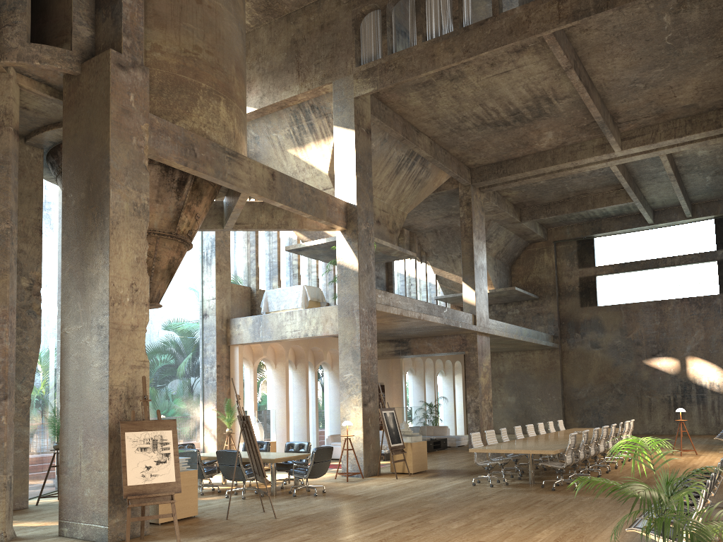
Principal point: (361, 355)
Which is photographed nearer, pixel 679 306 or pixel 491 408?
pixel 491 408

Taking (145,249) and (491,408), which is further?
(491,408)

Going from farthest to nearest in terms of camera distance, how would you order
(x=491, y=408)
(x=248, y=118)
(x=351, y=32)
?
1. (x=491, y=408)
2. (x=248, y=118)
3. (x=351, y=32)

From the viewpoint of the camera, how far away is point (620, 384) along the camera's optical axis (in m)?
26.7

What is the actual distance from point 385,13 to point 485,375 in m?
11.3

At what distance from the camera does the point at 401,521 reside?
873cm

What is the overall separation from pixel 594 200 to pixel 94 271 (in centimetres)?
2049

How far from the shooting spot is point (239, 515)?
9.55 meters

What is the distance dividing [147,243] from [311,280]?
12.0 metres

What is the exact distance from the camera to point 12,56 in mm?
8274

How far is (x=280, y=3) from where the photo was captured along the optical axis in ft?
50.4

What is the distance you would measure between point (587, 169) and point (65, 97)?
15.8 meters

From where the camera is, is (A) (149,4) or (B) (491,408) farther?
(B) (491,408)

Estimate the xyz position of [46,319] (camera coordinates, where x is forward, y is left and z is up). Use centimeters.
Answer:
(4491, 2282, 257)

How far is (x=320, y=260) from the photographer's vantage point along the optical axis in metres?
19.5

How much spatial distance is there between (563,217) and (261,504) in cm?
2098

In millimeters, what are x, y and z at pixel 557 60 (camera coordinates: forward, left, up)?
(14170, -4474, 6729)

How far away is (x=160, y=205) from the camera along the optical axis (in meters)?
11.2

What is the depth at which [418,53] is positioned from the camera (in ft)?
44.6

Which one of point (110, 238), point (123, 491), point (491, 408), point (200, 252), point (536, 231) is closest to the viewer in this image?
point (123, 491)

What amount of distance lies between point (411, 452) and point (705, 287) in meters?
45.1

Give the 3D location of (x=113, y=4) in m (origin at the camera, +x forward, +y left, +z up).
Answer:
(8.57, 3.43, 4.84)

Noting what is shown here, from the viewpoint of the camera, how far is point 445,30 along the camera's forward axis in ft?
44.7
